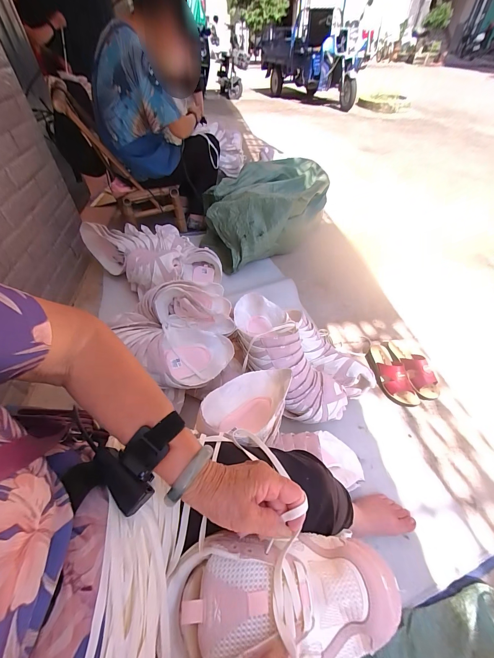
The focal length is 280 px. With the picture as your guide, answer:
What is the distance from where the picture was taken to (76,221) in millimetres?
1147

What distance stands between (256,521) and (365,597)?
0.120 m

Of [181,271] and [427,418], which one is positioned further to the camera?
[181,271]

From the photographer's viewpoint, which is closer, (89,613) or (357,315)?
(89,613)

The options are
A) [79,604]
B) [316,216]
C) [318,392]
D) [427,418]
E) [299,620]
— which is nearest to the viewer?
[79,604]

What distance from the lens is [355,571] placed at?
26.7 centimetres

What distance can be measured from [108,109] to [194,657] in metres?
1.443

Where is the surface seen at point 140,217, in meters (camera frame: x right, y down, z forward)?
(-0.524, -0.551, 1.362)

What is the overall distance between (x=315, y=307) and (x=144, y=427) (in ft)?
3.263

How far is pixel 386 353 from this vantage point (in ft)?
3.107

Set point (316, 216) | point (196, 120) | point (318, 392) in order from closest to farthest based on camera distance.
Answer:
point (318, 392), point (196, 120), point (316, 216)

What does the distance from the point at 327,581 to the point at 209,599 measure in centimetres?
11.4

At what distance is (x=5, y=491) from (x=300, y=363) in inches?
24.11

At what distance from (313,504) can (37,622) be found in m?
0.270

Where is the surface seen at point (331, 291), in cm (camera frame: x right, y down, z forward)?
(36.7, -16.3, 119.8)

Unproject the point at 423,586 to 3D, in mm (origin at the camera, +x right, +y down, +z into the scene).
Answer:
(367, 536, 573)

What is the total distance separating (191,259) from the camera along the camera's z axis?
1120 mm

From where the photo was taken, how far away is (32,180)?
898 mm

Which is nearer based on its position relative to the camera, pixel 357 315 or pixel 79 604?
pixel 79 604

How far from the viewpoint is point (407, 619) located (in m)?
0.545

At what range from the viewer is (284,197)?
1.131m

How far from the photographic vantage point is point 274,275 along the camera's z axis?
1261 mm

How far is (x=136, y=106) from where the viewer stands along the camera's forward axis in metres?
1.042
